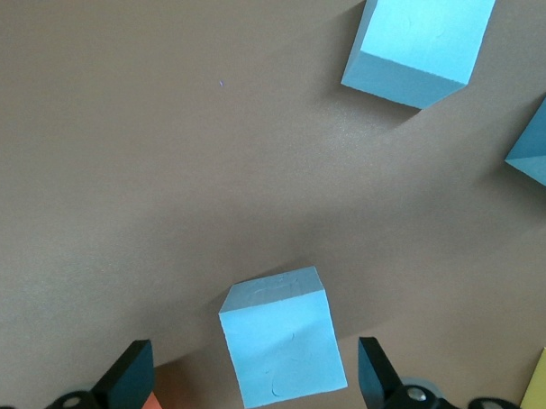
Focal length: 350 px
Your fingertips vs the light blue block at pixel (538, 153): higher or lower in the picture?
lower
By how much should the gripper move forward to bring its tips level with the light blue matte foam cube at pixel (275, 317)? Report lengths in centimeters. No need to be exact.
approximately 3 centimeters
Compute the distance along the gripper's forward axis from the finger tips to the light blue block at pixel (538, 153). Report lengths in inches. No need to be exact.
approximately 2 inches
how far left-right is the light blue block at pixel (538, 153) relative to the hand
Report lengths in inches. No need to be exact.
right 7 inches
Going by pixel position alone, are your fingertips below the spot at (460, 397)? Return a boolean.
false
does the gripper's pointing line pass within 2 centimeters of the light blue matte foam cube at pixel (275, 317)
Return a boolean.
true
